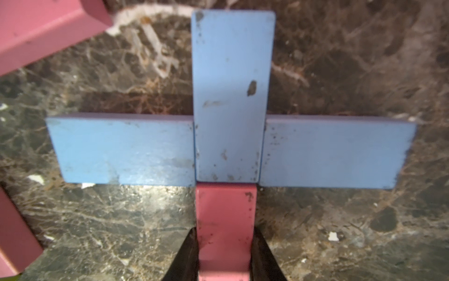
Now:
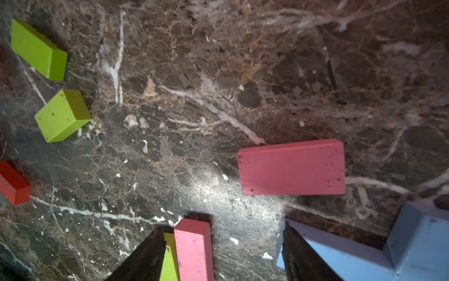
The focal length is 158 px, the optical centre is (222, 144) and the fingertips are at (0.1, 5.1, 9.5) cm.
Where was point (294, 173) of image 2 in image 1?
out of view
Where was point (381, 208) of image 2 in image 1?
[179, 51]
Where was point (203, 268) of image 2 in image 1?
out of view
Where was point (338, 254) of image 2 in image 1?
[122, 125]
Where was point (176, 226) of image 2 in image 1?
out of view
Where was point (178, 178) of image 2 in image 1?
out of view
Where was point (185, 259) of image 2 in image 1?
out of view
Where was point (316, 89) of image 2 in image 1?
out of view
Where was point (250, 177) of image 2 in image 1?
out of view
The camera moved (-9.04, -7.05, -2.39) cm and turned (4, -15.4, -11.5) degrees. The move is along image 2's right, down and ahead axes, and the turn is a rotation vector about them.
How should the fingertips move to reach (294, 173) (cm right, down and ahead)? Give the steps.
Same point in image 1: out of view, so can't triangulate
Depth ≈ 9.6 cm
Right of the camera ≈ 4.4 cm
Down from the camera ≈ 1.6 cm
Offset = (right, down, depth) − fingertips = (4.4, 1.6, 9.6) − (0.1, 5.1, 9.5) = (4.3, -3.5, 0.1) cm
Between the fingers? no
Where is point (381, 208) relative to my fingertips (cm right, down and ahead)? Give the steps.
Same point in image 1: (179, 51)
Lens distortion: small
Corrected for the turn = (179, 51) rotated by (-4, 15.4, 11.5) degrees = (240, 65)
Parallax in y = 65 − 208 = -143 px
Pixels from centre = 65 − 144 = -79 px
Depth = (focal length × move down − pixels from centre × move ahead) ÷ parallax = (158 × (-7.05) − (-79) × (-2.39)) ÷ (-143) = (-1113.9 − 188.81) ÷ (-143) = -1302.71 ÷ (-143) = 9.1 cm
Right of the camera ≈ 9.2 cm
Down from the camera ≈ 3.5 cm
Offset = (right, down, depth) − fingertips = (9.2, 3.5, 9.1) − (0.1, 5.1, 9.5) = (9.1, -1.6, -0.4) cm
Between the fingers? no
